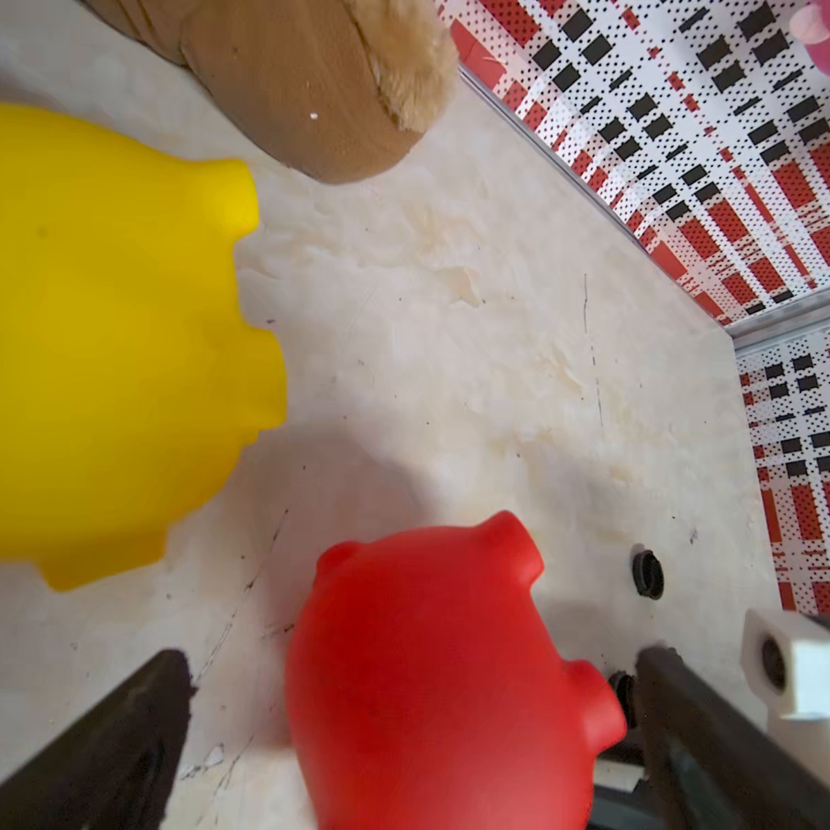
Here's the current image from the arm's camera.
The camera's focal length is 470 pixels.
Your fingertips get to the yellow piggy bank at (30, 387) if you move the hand 7.7 cm left, 4.9 cm up and 2.5 cm forward.
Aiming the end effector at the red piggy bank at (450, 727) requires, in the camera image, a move down.
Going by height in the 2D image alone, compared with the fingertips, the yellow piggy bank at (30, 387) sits higher.
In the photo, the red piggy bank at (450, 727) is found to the right of the gripper.
